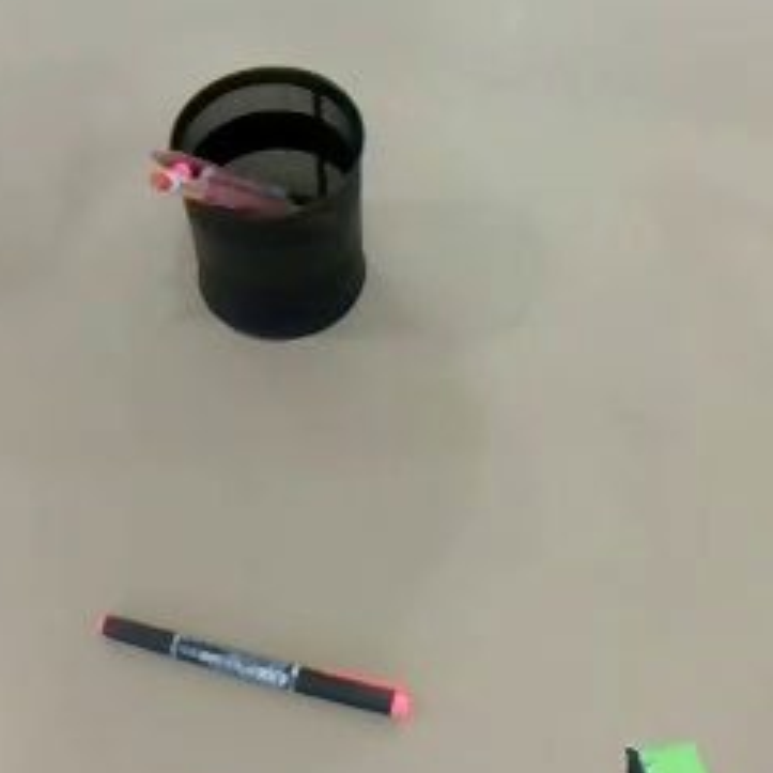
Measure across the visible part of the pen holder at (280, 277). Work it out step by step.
Actual span ~ 12.5 cm
Edges: (267, 68), (267, 338)
Span in pixels = 338 - 68 = 270 px
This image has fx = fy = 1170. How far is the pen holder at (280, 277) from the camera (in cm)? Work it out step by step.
Distance = focal length * actual span / span in pixels = 1170 * 12.5 / 270 = 54.2 cm
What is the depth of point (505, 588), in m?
0.50
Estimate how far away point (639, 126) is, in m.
0.59
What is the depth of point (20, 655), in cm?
49.7
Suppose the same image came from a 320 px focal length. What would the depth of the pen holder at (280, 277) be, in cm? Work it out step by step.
Distance = focal length * actual span / span in pixels = 320 * 12.5 / 270 = 14.8 cm
